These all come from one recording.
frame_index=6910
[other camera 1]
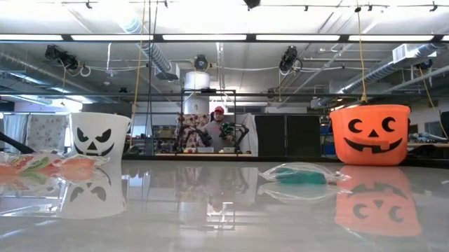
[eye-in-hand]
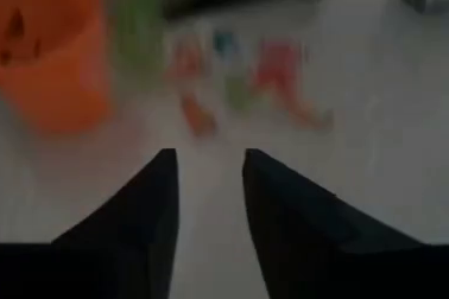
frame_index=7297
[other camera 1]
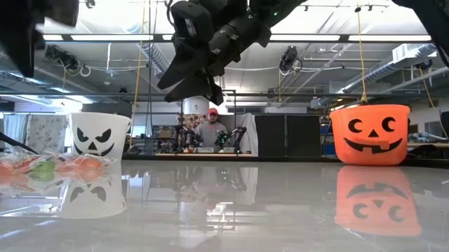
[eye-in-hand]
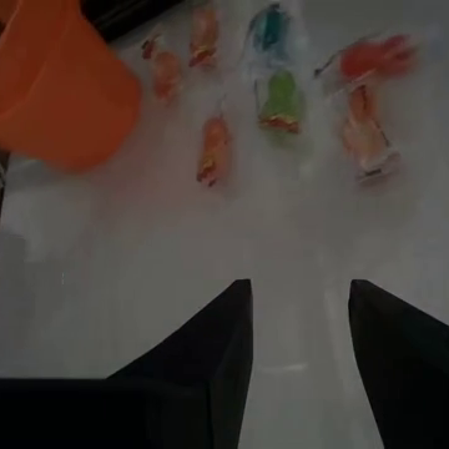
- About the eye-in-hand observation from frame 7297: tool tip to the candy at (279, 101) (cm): 19.3
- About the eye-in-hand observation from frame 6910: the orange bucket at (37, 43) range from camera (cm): 43.7
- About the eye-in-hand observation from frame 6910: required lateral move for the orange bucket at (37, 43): left
